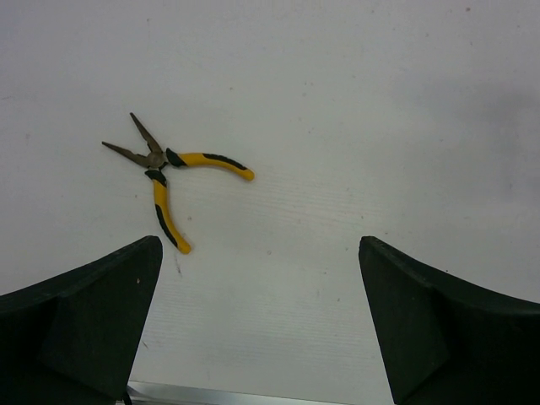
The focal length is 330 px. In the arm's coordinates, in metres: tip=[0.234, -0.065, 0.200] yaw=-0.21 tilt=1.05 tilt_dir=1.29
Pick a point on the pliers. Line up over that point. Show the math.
Pliers: pixel (156, 159)
Spot straight below the gripper: (246, 252)
Offset right in the picture ~ -0.094 m
Offset up in the picture ~ 0.096 m
Picture right, in the arm's axes = (cos(yaw), sin(yaw)) = (cos(-0.21), sin(-0.21)) = (0.978, -0.208)
Picture up, in the arm's axes = (-sin(yaw), cos(yaw)) = (0.208, 0.978)
Move = offset right * picture right + offset up * picture up = -0.094 * (0.978, -0.208) + 0.096 * (0.208, 0.978) = (-0.072, 0.113) m
Target = tip + move = (0.234, -0.065) + (-0.072, 0.113) = (0.162, 0.048) m
Length of the move = sqrt((-0.072)**2 + 0.113**2) = 0.134 m
Lined up before the move (within 0.02 m)? 0.134 >= 0.02, so no
